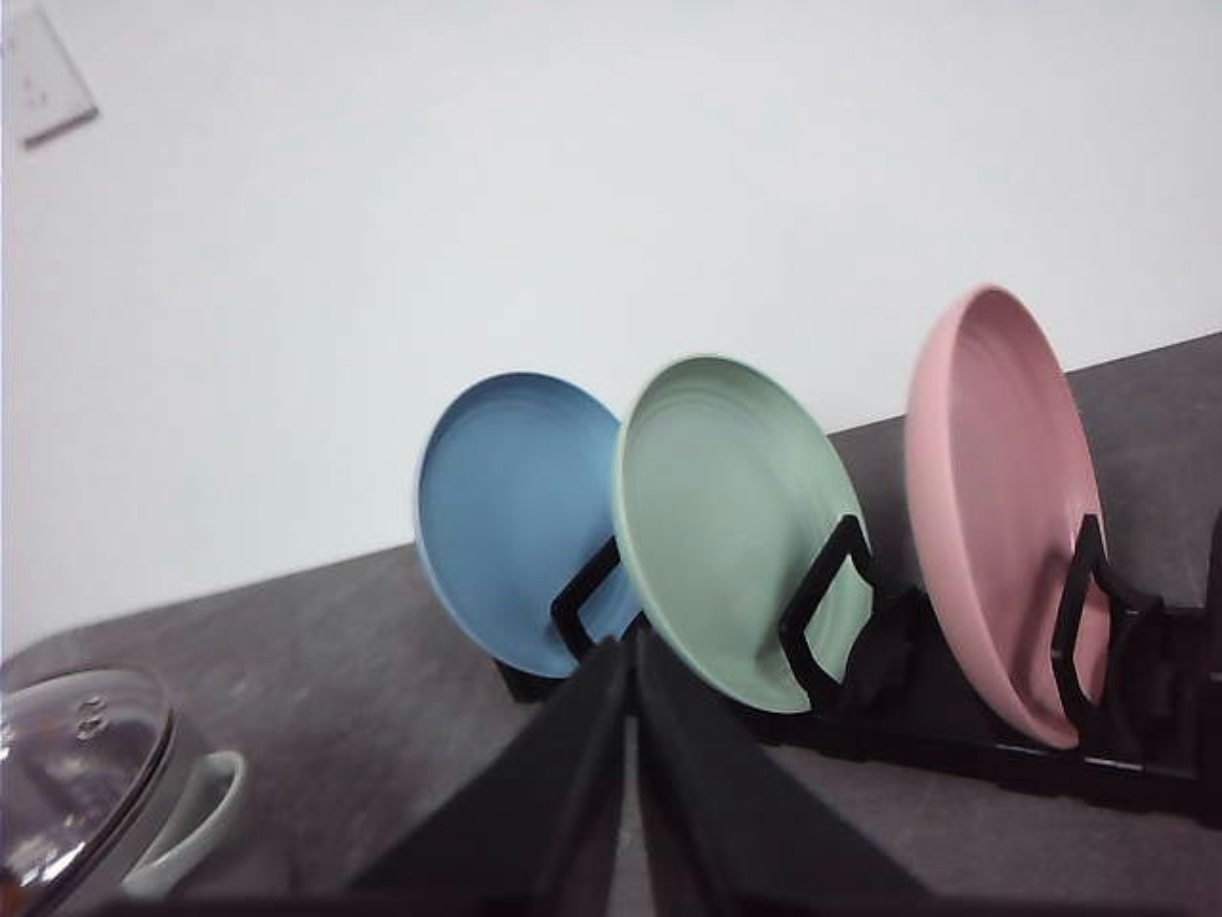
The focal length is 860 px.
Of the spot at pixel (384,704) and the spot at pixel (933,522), the spot at pixel (384,704) is lower.
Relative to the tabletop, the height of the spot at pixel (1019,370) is 14.1 cm.
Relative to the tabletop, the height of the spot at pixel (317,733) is 0.0 cm.
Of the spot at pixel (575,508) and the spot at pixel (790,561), the spot at pixel (790,561) is lower.
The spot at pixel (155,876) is 11.8 cm above the tabletop.
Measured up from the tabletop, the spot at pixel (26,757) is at 12.3 cm.
